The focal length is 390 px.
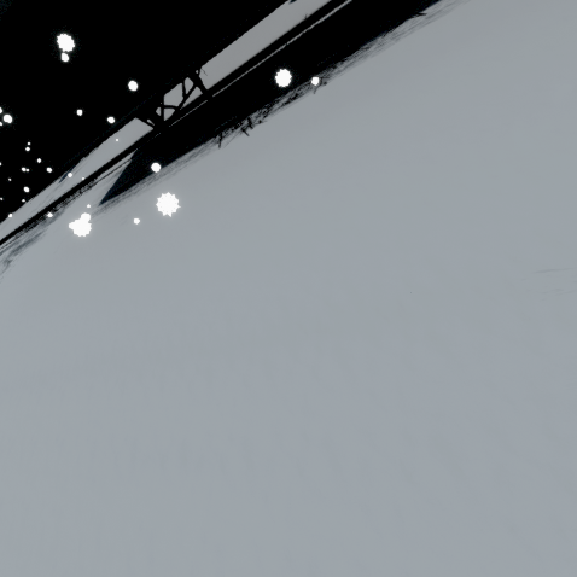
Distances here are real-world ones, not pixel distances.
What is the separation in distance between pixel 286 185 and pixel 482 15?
117 inches

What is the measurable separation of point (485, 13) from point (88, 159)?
651 inches

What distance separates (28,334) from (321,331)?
21.6 feet

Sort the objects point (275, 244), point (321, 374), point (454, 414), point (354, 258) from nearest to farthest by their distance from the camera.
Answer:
point (454, 414), point (321, 374), point (354, 258), point (275, 244)

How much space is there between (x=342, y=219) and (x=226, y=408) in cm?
200

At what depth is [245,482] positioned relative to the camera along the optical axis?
2.47 metres

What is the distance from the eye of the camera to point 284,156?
536 cm

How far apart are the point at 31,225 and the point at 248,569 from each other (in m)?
17.9

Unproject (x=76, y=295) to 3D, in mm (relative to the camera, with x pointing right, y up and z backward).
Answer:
(-3863, -121, -6791)

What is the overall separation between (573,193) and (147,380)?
3757mm

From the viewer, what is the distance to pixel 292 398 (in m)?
2.67

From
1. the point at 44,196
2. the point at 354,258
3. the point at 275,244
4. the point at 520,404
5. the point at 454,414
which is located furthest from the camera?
the point at 44,196

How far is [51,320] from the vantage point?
22.1ft

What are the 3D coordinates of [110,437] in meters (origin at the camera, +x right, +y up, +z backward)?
(-1.71, -1.42, -3.57)

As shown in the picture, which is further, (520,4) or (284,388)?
(520,4)

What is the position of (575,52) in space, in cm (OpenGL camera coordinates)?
(232, 192, -333)

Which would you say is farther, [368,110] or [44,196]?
[44,196]

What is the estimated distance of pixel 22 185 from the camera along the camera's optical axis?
20.8 metres

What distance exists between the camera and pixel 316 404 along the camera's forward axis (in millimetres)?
2528

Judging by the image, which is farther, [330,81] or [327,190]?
[330,81]

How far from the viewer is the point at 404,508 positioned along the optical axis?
1894 mm

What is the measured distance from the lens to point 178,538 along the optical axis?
2469 millimetres

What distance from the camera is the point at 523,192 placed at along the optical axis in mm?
2713
